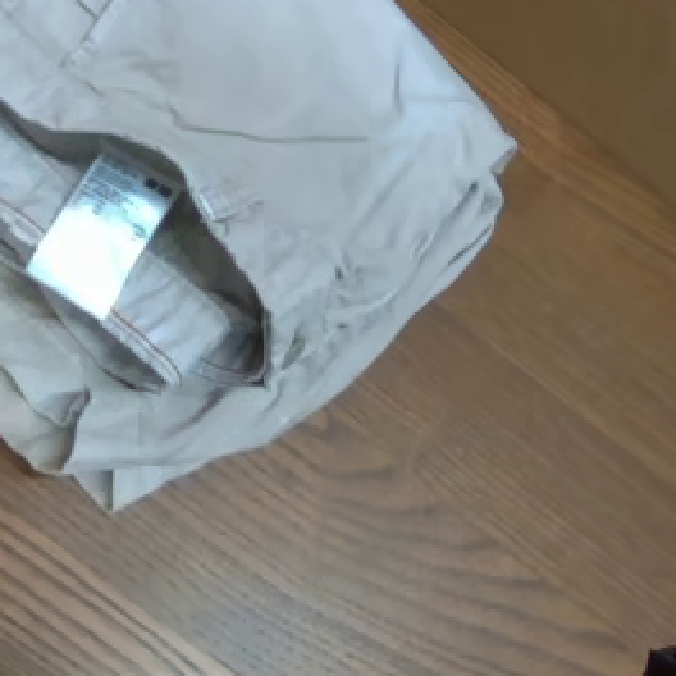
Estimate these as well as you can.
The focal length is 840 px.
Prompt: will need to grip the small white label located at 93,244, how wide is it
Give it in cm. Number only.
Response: 3.4

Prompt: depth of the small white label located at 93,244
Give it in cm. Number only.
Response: 33.4

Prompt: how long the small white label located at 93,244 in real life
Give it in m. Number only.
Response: 0.063

